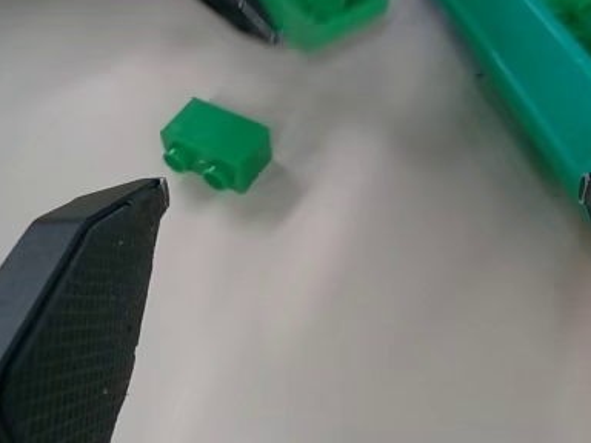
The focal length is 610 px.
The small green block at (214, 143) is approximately 2.4 cm in width.
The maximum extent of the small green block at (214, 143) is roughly 3.5 cm.
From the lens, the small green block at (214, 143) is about 19.9 cm away.
